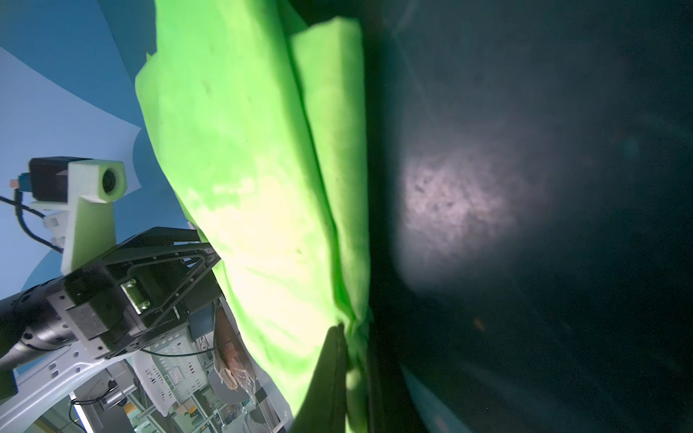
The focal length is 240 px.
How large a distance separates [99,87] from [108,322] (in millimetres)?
507

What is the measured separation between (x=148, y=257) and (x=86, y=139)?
48.2cm

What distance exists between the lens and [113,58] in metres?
0.462

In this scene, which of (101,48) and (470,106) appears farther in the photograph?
(101,48)

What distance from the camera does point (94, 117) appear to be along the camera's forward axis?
0.475 m

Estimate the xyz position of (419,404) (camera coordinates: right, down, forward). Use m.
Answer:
(0.029, 0.069, 0.093)

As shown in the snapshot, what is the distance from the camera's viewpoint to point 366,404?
8.5 cm

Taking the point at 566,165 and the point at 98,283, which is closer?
the point at 566,165

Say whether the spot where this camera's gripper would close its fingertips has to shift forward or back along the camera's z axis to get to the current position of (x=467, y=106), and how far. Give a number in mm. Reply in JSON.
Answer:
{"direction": "back", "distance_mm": 52}

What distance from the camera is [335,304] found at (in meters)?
0.090

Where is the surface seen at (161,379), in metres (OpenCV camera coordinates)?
(-0.536, 0.461, 0.710)

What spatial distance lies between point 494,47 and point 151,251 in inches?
9.51

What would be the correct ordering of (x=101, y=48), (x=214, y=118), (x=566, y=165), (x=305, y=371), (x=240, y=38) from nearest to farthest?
(x=566, y=165), (x=240, y=38), (x=214, y=118), (x=305, y=371), (x=101, y=48)

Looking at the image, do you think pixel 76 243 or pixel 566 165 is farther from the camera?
pixel 76 243

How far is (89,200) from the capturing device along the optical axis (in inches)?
7.75

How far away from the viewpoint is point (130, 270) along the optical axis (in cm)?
19.0

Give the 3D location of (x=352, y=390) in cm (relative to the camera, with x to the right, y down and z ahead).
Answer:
(0.3, 5.8, 8.4)

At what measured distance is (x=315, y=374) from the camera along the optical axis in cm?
7.0

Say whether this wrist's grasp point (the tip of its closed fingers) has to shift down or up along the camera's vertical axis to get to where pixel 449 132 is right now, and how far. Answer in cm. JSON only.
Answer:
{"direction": "up", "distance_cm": 6.5}

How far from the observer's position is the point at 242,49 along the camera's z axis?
0.063 metres

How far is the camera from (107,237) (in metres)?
0.204

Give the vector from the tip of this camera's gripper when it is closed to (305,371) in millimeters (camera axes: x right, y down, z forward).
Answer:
(-22, 30, 36)

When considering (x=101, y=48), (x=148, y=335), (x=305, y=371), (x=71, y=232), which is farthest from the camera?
(x=101, y=48)

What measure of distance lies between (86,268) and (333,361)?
216 mm

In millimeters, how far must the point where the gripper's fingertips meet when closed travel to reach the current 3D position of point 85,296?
215

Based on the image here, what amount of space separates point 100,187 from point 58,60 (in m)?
0.440
